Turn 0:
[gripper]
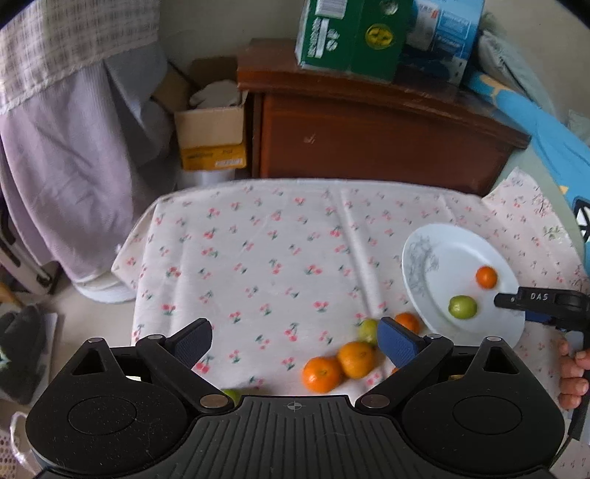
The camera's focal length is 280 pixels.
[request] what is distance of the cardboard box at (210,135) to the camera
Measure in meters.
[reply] 0.450 m
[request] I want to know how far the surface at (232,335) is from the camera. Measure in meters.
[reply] 0.247 m
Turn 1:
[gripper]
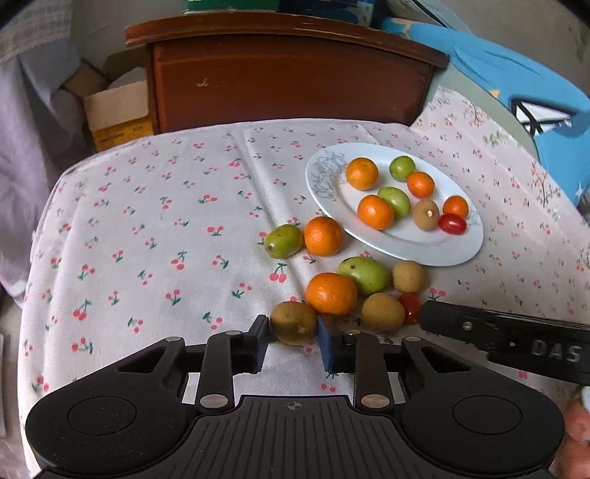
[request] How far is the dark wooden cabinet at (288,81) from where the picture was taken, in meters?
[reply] 0.329 m
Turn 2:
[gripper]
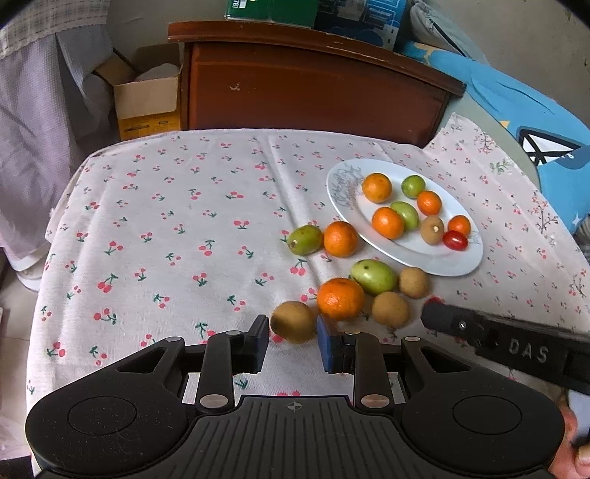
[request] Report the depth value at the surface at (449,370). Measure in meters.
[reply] 0.076 m
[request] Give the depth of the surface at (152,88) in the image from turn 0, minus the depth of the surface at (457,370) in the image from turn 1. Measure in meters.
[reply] 0.301 m
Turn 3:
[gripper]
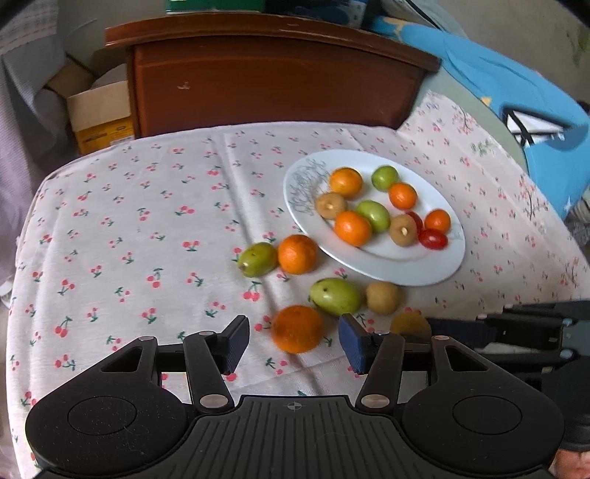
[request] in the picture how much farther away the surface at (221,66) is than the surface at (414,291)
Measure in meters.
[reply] 0.052 m
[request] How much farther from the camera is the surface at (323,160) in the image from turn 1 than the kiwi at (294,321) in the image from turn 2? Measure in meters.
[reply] 0.128 m
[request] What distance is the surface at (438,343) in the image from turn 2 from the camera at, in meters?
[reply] 0.193 m
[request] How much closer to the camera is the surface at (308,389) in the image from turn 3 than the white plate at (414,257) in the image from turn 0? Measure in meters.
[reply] 0.162 m
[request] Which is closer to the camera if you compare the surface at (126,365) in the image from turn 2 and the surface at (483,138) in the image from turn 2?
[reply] the surface at (126,365) in the image from turn 2
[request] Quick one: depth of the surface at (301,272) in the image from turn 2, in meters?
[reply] 0.222 m
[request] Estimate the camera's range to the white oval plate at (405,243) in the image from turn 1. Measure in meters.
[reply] 0.226 m
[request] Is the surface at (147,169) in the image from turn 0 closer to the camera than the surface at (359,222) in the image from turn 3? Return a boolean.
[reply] false
